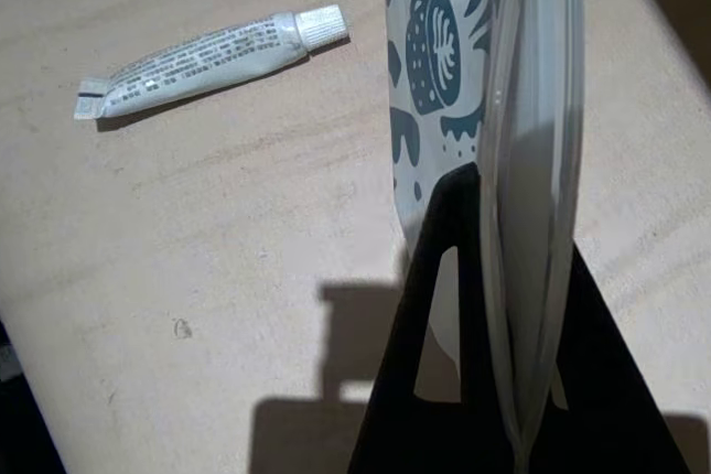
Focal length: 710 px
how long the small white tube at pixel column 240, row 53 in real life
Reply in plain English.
76 mm, roughly.
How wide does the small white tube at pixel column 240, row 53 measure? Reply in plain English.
My estimate is 14 mm.
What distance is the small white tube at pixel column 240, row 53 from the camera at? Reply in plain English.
The depth is 187 mm.
